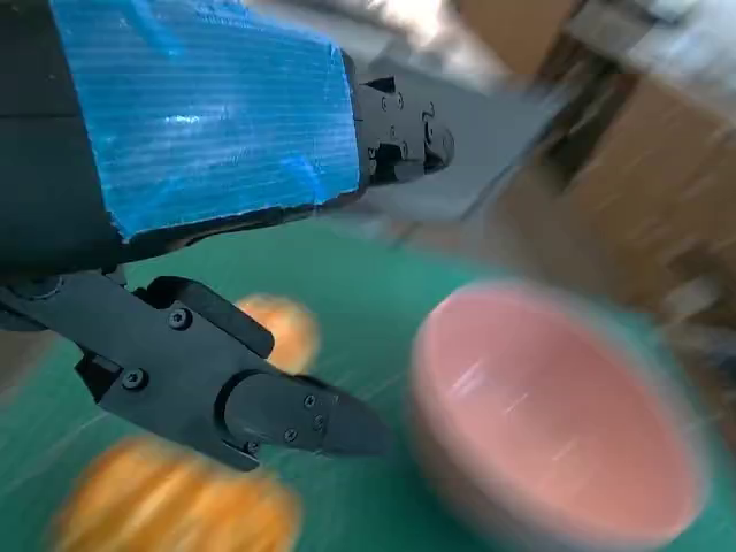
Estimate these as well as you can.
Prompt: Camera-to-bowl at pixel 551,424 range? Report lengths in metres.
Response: 0.374 m

